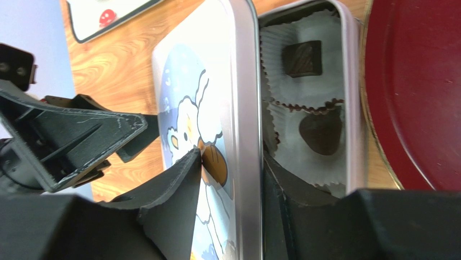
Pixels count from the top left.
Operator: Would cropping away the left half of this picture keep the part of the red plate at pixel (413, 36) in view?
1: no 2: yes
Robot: 2
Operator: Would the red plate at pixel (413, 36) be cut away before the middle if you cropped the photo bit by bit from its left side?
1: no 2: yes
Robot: 1
